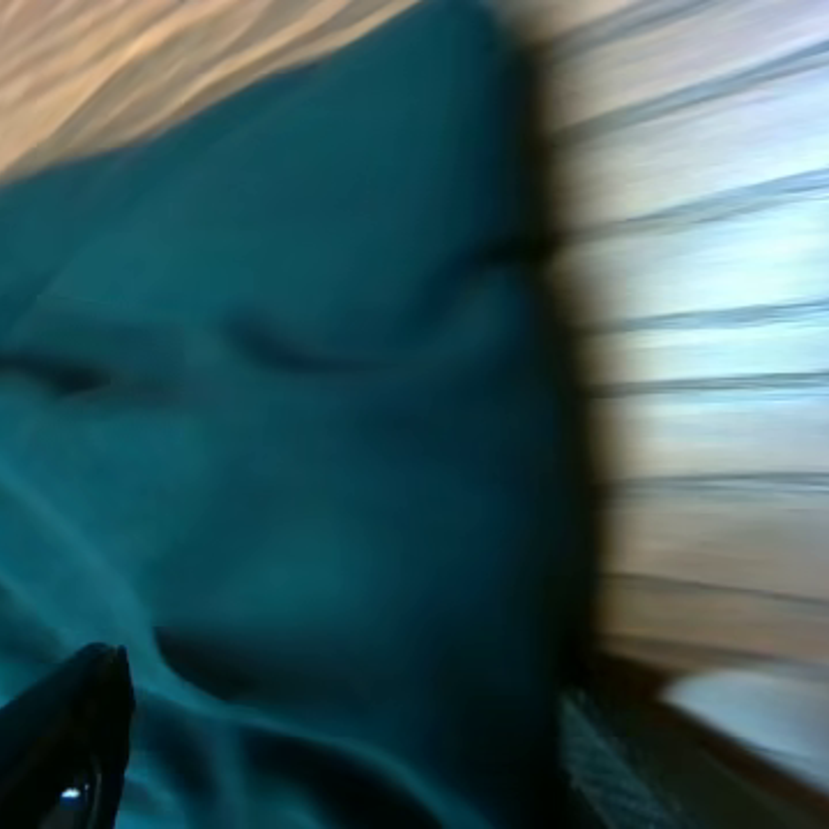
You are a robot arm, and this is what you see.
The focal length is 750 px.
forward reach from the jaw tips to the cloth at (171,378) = 0.044 m
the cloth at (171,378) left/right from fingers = Left: 0.026 m
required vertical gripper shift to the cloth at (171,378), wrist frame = Up: 0.024 m
